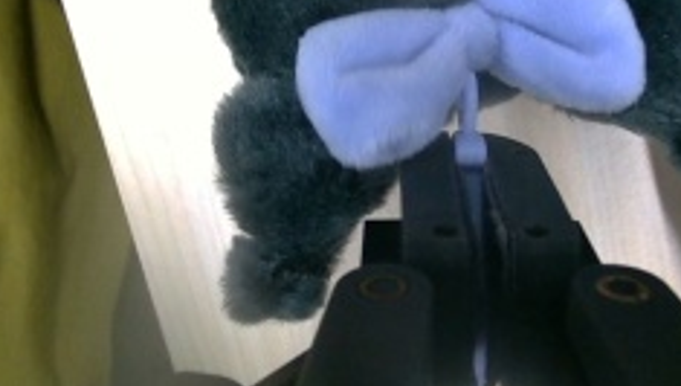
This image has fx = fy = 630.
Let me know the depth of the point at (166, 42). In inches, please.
Around 7 in

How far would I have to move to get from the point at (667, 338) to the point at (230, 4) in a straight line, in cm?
Around 7 cm

